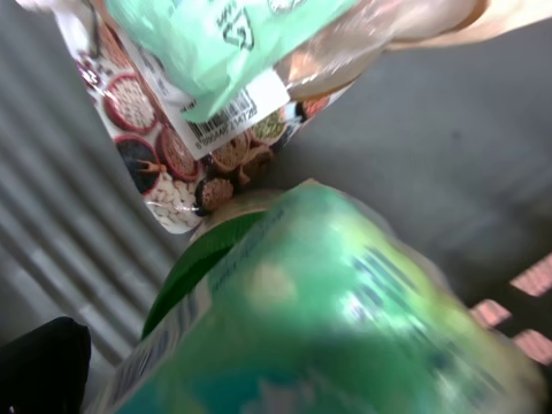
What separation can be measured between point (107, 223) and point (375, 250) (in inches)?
5.44

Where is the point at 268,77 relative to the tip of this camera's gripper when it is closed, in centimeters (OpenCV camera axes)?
(0.2, -7.5, 2.5)

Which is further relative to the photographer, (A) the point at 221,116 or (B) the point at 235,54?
(A) the point at 221,116

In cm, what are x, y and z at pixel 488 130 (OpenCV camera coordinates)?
(9.3, -3.4, 16.6)

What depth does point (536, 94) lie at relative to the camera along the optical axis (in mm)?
165

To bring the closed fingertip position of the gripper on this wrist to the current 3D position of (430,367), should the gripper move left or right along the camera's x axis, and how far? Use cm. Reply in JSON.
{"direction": "right", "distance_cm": 2.7}

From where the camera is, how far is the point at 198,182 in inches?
5.42

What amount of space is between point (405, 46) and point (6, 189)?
0.180 metres

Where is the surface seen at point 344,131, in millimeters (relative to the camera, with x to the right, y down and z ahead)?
(29, -32, 162)

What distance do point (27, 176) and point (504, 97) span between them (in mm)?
209

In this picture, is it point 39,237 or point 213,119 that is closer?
point 213,119

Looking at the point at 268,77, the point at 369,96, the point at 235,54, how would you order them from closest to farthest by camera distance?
the point at 235,54, the point at 268,77, the point at 369,96

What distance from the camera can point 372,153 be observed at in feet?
0.540

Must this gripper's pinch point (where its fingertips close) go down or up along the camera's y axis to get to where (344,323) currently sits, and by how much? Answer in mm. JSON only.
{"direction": "up", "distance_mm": 17}

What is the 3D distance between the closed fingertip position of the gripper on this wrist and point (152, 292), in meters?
0.090

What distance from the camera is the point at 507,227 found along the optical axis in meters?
0.173

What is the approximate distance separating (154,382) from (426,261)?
0.144m

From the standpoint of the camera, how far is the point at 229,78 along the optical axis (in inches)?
3.94

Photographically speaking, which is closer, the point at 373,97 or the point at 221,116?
the point at 221,116

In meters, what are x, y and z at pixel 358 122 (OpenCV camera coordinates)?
(0.035, -0.036, 0.162)

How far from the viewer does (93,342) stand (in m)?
0.169

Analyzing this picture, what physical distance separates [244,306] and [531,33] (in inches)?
6.97

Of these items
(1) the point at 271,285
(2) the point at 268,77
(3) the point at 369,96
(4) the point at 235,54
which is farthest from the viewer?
(3) the point at 369,96

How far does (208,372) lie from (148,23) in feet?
0.304

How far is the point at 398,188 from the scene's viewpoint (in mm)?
168

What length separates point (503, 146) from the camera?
6.59 inches

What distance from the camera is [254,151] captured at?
13.5 cm
